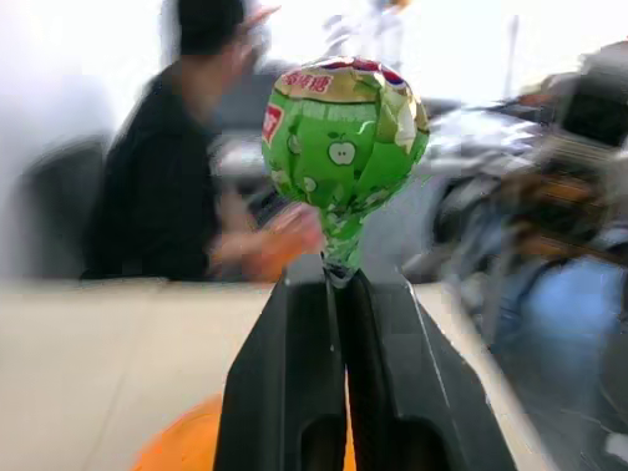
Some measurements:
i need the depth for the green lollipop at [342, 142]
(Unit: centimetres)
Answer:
8 cm.
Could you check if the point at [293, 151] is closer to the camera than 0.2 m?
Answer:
Yes.
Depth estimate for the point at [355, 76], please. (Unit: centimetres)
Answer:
8 cm.
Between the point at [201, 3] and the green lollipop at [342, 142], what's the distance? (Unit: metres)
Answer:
0.94 m.
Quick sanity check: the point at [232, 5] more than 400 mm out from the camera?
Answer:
Yes.
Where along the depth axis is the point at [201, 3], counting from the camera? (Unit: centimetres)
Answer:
90 cm.
